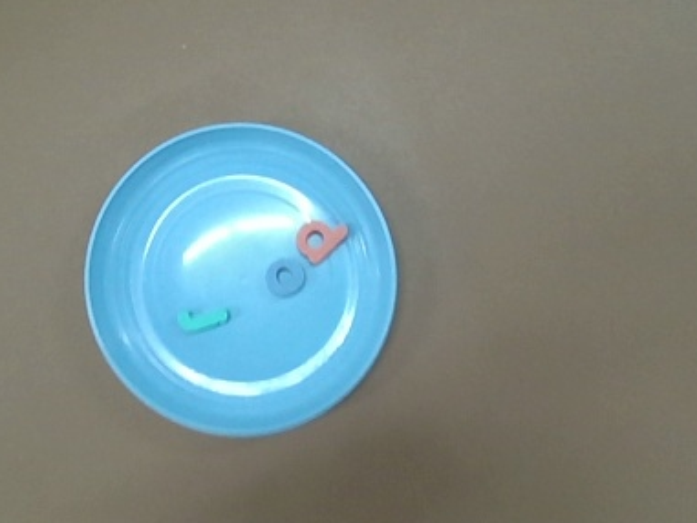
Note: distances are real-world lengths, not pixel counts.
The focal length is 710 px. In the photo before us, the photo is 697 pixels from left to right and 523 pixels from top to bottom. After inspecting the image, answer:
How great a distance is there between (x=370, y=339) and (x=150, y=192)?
0.170m

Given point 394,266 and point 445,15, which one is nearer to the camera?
point 394,266

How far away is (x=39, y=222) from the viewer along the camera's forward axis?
0.462 meters

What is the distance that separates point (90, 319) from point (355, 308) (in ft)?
0.553

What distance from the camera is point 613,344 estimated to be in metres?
0.476

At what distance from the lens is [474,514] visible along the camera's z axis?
1.538ft

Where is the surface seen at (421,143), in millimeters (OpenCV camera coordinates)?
(47, -77, 475)

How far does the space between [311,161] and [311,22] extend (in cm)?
9.6

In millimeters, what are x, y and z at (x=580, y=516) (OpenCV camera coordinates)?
(152, 168, 472)

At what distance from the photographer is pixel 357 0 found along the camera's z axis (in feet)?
1.561

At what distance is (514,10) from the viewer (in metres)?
0.480

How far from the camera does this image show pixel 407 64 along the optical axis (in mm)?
476

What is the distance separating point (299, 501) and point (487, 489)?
0.124 m

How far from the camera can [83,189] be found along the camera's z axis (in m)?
0.464

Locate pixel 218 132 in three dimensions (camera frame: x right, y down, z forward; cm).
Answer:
(-8.3, -8.2, 44.9)

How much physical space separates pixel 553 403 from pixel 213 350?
0.226m

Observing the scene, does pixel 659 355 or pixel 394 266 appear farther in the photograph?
pixel 659 355

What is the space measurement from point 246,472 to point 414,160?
235mm

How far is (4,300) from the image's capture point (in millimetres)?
460

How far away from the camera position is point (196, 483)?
18.17 inches
